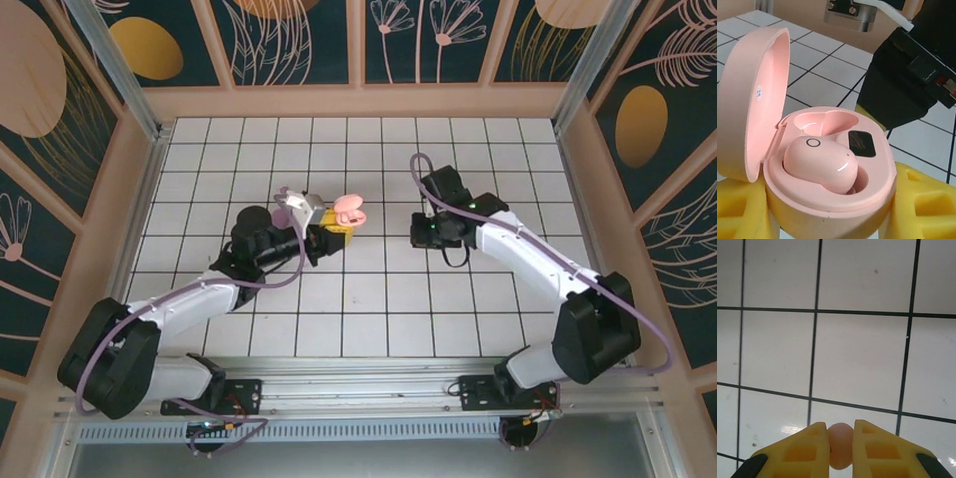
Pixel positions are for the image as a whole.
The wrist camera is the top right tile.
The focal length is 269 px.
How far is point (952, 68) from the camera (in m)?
0.203
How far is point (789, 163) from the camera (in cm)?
7.3
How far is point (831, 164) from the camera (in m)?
0.070
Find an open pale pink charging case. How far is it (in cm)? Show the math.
Location: (829, 206)
Opposite edges: (723, 69), (875, 230)
Size in pixels = √((875 - 723)² + (230 - 69)²) = 221 px
Real size ≈ 5.6 cm
Distance = focal length × real size / size in pixels = 269 × 5.6 / 221 = 6.8 cm
